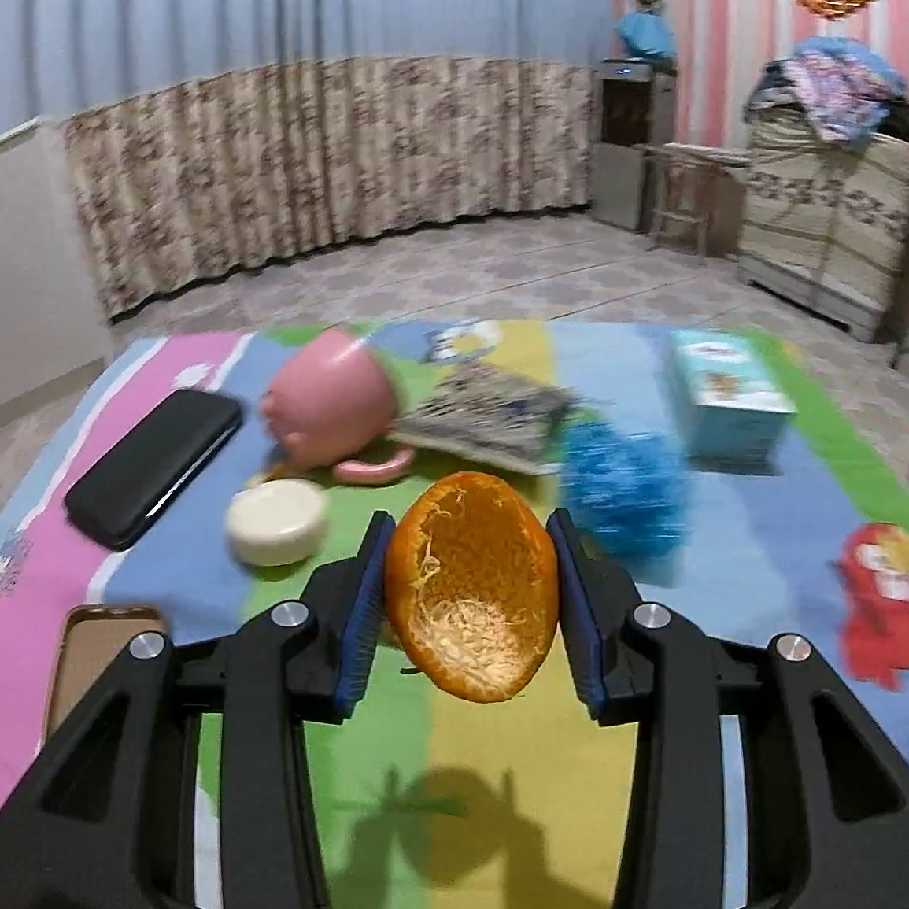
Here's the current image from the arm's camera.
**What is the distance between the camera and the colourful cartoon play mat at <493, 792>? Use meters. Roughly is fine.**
0.15

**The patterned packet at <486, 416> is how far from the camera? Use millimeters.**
308

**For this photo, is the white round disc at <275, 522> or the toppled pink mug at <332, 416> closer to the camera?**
white round disc

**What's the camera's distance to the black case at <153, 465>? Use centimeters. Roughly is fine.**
28

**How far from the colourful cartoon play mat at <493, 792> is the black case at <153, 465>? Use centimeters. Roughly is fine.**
29

